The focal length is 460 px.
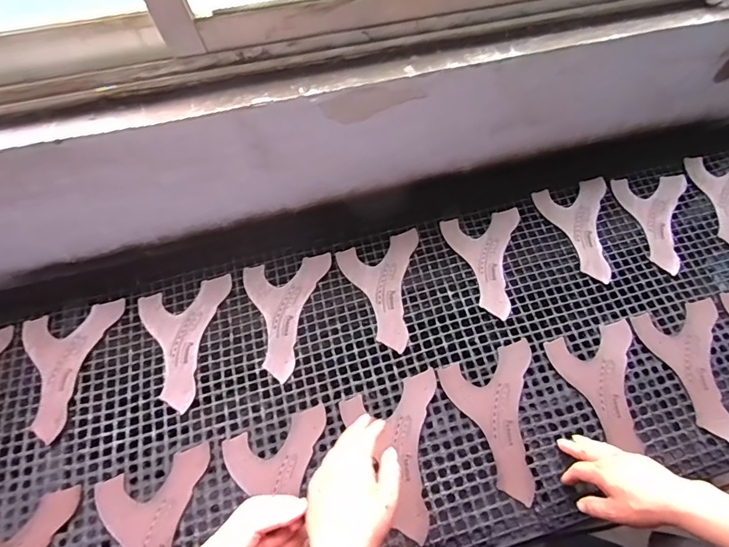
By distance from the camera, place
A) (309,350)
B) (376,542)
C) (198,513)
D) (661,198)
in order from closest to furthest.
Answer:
(376,542) → (198,513) → (309,350) → (661,198)

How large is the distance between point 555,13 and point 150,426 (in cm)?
89.5

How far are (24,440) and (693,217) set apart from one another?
3.914 feet

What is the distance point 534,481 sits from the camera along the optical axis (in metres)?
0.61

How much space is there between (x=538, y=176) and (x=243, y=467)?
0.72 meters

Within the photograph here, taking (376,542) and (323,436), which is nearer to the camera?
(376,542)

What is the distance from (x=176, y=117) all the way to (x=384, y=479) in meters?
0.56

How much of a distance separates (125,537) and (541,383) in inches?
24.41

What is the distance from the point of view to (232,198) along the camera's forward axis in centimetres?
85.5

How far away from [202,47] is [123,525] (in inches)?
25.92

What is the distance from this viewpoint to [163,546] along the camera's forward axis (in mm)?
646

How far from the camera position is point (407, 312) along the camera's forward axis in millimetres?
773

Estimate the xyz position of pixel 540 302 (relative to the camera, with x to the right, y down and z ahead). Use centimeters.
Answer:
(30.4, 5.1, 74.7)

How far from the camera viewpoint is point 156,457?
0.71m

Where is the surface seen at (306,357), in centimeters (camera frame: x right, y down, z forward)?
(-8.8, 13.7, 75.7)

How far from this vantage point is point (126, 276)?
87.1cm

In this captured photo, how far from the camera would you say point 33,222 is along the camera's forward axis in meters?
0.81

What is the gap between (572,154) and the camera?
86.3 centimetres

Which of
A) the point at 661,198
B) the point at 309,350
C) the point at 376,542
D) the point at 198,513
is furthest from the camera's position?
the point at 661,198

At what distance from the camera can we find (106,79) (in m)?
0.69

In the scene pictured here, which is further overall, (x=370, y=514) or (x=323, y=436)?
(x=323, y=436)

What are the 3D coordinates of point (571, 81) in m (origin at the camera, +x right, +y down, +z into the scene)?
(0.366, -0.337, 0.768)

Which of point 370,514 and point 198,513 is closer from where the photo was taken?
point 370,514
